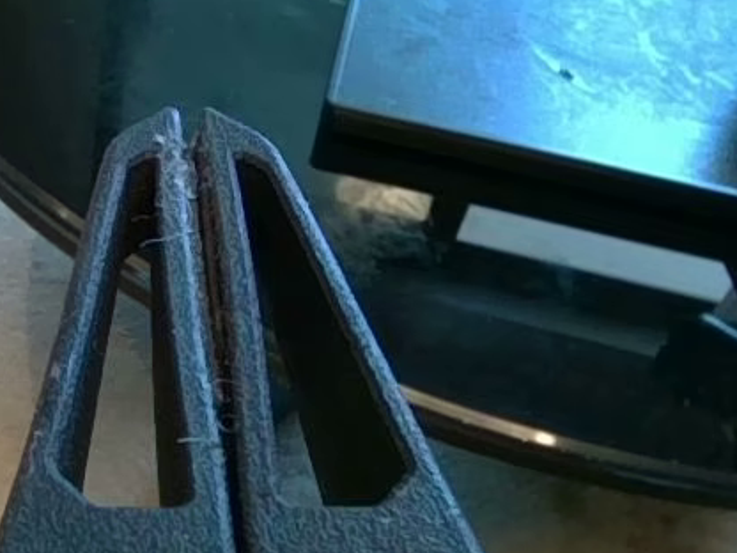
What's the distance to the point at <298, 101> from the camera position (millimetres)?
Around 558 mm.
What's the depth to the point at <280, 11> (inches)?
About 23.6 in from the camera.
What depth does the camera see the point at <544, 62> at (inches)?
Roughly 23.9 in from the viewpoint.
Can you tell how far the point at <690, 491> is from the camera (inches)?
Maybe 18.5 in.
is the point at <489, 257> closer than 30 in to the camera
Yes
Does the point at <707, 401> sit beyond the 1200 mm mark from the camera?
No
